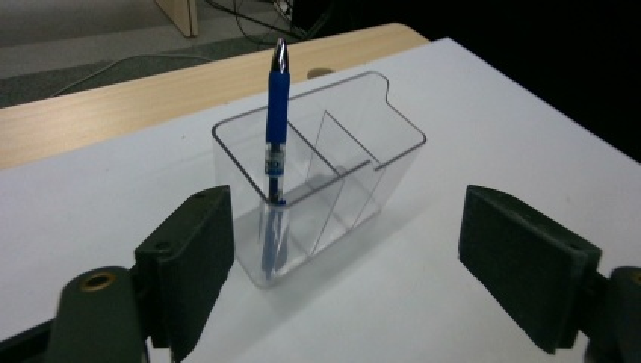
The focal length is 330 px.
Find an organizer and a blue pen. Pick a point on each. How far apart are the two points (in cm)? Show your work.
Organizer: at (354, 142), depth: about 21.7 cm
Blue pen: at (274, 244), depth: about 17.5 cm
Offset across the image: about 7.5 cm
Depth offset = 21.7 - 17.5 = 4.2 cm
Straight-line distance = sqrt(offset across the image^2 + depth offset^2) = sqrt(7.5^2 + 4.2^2) = 8.6 cm
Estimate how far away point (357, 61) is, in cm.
47.2
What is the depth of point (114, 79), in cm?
131.1
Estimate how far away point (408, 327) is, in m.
0.226
